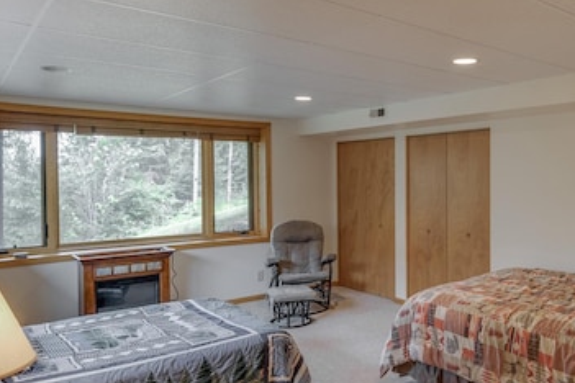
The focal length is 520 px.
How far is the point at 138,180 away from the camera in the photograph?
6.06 meters

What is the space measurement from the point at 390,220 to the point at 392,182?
0.46 metres

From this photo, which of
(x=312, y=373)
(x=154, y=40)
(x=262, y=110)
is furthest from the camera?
(x=262, y=110)

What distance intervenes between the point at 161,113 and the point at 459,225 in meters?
3.44

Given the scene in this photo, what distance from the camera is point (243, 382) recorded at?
301 centimetres

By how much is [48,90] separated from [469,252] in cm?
419

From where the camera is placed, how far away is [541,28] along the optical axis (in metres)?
2.52

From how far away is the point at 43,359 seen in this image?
9.83ft

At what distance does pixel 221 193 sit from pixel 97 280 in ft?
6.03

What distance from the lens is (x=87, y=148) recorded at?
579 centimetres

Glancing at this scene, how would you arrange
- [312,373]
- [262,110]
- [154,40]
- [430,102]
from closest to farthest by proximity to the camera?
[154,40]
[312,373]
[430,102]
[262,110]

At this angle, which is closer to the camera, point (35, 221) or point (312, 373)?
point (312, 373)

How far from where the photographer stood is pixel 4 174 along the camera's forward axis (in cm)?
540

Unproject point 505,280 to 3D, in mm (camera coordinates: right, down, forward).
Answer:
(1668, 679, 3689)

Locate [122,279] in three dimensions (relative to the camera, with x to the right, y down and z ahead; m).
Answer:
(-1.58, 0.88, 5.41)

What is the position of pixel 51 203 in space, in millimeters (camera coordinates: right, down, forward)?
(-2246, 143, 5547)

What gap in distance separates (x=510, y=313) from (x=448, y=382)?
25.2 inches

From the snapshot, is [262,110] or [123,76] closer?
[123,76]

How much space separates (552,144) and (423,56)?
1951 millimetres

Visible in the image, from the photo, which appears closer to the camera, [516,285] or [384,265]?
[516,285]

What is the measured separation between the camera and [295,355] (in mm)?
3198

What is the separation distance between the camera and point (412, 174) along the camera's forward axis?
5.88 metres

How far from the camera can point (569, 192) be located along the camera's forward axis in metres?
4.16
